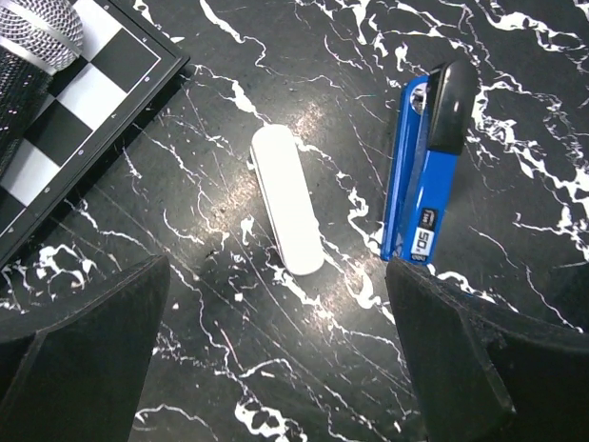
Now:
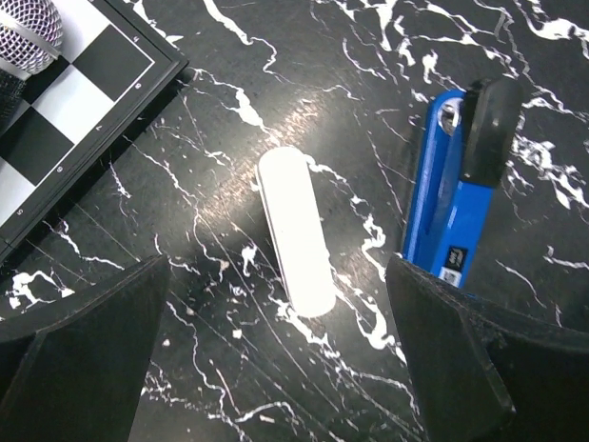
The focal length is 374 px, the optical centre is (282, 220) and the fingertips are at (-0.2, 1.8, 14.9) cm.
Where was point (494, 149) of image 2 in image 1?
[455, 120]
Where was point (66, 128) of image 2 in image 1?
[84, 117]
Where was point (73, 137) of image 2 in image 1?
[92, 125]
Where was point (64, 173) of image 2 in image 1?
[84, 156]
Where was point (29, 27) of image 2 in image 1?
[58, 29]
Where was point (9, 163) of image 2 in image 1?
[38, 147]
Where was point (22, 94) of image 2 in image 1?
[49, 88]
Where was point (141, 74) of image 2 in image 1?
[149, 69]
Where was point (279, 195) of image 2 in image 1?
[270, 167]
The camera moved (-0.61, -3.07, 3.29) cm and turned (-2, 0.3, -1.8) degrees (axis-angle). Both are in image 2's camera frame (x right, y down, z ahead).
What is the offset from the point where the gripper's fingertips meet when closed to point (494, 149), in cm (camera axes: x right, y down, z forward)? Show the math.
Match in image 1: (455, 120)
Lens distortion: small
Corrected for the turn = (455, 120) rotated by (2, -0.3, 1.8) degrees = (458, 112)
Parallax in y = 112 - 149 = -37 px
Pixels from centre = 112 - 220 = -108 px
Depth = (focal length * move down - pixels from centre * move ahead) / parallax = (374 * (-3.07) - (-108) * 3.29) / (-37) = (-1148.18 - (-355.32)) / (-37) = -792.86 / (-37) = 21.4 cm
Right of the camera = (x - centre x) * depth / focal length = (494 - 282) * 21.4 / 374 = 12.1 cm
Down from the camera = (y - centre y) * depth / focal length = (149 - 220) * 21.4 / 374 = -4.1 cm
Offset = (right, down, depth) - fingertips = (12.1, -4.1, 21.4) - (-0.2, 1.8, 14.9) = (12.3, -5.9, 6.5) cm
Would the fingertips close on that exact spot? no
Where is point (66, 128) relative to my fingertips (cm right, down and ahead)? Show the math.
Match in image 1: (84, 117)
Lens distortion: small
Corrected for the turn = (84, 117) rotated by (2, -0.3, 1.8) degrees = (83, 96)
Parallax in y = 96 - 128 = -32 px
Pixels from centre = 96 - 220 = -124 px
Depth = (focal length * move down - pixels from centre * move ahead) / parallax = (374 * (-3.07) - (-124) * 3.29) / (-32) = (-1148.18 - (-407.96)) / (-32) = -740.22 / (-32) = 23.1 cm
Right of the camera ~ -13.5 cm
Down from the camera ~ -5.8 cm
Offset = (right, down, depth) - fingertips = (-13.5, -5.8, 23.1) - (-0.2, 1.8, 14.9) = (-13.3, -7.6, 8.2) cm
Would the fingertips close on that exact spot? no
